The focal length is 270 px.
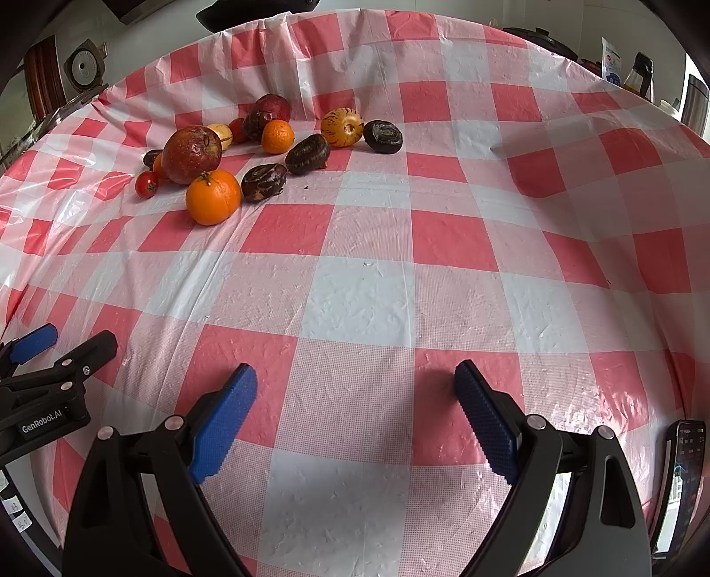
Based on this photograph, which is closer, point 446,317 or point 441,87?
point 446,317

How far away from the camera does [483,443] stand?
0.079 meters

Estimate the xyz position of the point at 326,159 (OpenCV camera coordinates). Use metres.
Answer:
(-0.028, -0.122, 0.223)

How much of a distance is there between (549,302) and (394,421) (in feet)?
0.397

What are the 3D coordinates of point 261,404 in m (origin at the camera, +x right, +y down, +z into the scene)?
(-0.043, 0.049, 0.111)

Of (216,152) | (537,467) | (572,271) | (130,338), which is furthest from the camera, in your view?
(216,152)

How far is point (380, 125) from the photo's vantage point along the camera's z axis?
245mm

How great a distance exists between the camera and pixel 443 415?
10.7 cm

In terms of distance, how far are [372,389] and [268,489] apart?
2.54 inches

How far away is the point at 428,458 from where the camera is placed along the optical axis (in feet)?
0.314

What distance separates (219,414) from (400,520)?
8.0cm

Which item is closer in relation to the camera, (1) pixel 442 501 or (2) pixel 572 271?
(1) pixel 442 501

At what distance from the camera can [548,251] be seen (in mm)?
169

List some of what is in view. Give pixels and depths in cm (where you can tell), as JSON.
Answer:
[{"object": "bottle", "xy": [639, 73]}, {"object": "packet", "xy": [612, 60]}, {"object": "phone", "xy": [685, 479]}, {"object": "striped yellow melon", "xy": [341, 126], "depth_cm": 23.8}]

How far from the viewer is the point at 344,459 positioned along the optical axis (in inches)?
3.82

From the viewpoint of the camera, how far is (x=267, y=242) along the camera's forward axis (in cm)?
17.4

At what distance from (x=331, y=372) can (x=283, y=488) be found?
57 millimetres

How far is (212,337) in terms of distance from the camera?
13.1cm
